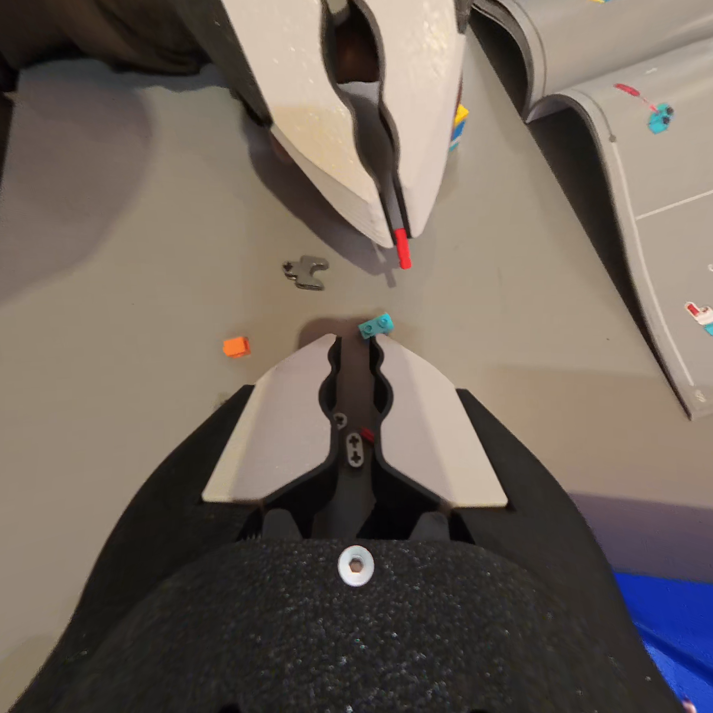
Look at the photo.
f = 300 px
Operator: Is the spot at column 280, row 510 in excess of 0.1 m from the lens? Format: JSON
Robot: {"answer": false}
